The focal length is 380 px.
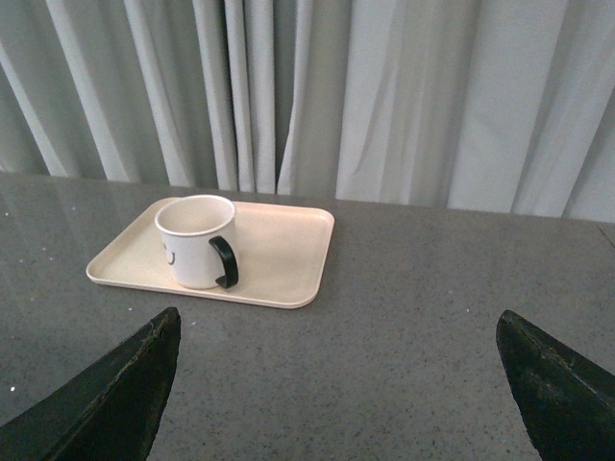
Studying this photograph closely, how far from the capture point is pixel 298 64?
0.553m

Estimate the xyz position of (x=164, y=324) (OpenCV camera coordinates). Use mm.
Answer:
(-33, 21, 89)

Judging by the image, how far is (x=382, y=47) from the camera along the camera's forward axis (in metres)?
0.508

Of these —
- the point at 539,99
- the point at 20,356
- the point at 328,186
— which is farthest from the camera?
the point at 328,186

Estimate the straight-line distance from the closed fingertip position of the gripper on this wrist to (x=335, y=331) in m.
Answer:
0.329

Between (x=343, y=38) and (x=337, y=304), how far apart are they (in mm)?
378

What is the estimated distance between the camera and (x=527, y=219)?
0.629m

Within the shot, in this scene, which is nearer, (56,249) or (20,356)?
(20,356)

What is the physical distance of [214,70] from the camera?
58.4cm

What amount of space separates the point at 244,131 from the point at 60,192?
38.4 cm

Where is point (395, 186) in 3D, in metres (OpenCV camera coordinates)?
(0.149, -0.082, 0.651)

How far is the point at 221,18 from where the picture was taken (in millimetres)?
554

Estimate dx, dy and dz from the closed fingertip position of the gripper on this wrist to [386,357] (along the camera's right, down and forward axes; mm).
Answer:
(72, 102, 287)

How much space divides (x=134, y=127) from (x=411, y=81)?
1.639ft

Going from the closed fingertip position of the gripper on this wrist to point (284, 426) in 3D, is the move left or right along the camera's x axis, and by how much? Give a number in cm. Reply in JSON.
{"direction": "left", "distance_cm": 2.8}

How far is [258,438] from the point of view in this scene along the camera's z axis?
31.9 centimetres

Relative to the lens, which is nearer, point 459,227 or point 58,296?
point 58,296

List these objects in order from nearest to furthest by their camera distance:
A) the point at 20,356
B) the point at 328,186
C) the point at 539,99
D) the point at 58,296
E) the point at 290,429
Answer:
the point at 290,429 → the point at 20,356 → the point at 58,296 → the point at 539,99 → the point at 328,186

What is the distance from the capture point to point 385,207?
2.172 feet

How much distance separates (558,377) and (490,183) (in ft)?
1.922

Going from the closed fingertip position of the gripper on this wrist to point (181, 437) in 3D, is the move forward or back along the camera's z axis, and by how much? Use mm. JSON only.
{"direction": "forward", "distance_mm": 219}

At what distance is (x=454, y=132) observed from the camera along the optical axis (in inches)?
23.29

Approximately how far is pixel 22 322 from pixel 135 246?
0.166m

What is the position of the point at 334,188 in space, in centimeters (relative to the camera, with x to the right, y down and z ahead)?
(4.9, -8.3, 69.0)

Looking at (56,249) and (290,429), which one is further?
(56,249)

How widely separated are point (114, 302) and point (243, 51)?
393mm

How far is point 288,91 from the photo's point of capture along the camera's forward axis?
1.959ft
